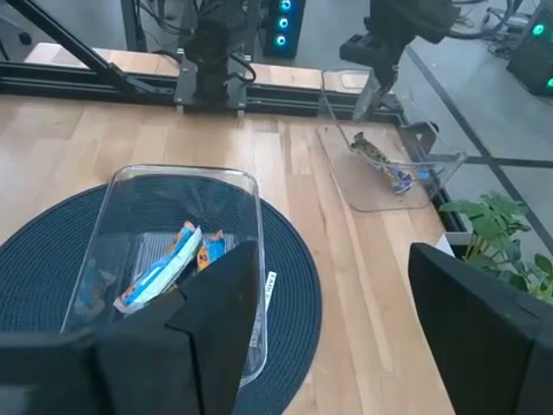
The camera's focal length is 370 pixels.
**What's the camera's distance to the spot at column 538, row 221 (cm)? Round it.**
188 cm

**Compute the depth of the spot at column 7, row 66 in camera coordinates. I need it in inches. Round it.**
26 in

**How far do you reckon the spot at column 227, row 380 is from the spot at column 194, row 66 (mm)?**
741 mm

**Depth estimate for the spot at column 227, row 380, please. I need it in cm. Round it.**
8 cm

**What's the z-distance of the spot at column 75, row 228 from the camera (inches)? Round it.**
19 in

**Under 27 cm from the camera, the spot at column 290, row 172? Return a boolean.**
false

